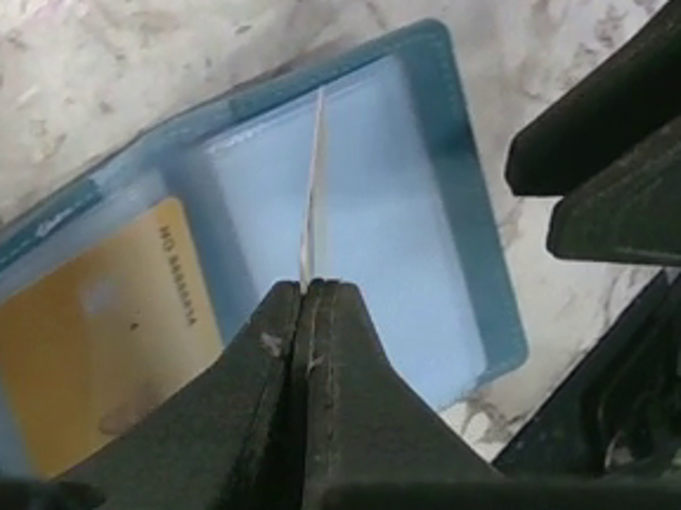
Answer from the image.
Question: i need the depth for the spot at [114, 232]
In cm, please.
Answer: Approximately 21.2 cm.

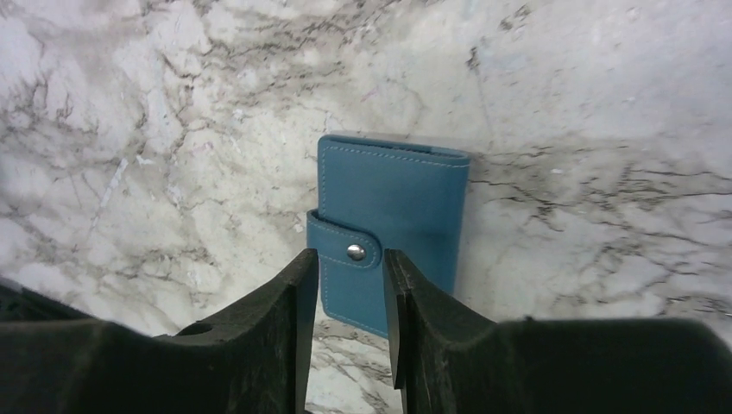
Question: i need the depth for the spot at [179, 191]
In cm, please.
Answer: Approximately 25.6 cm.

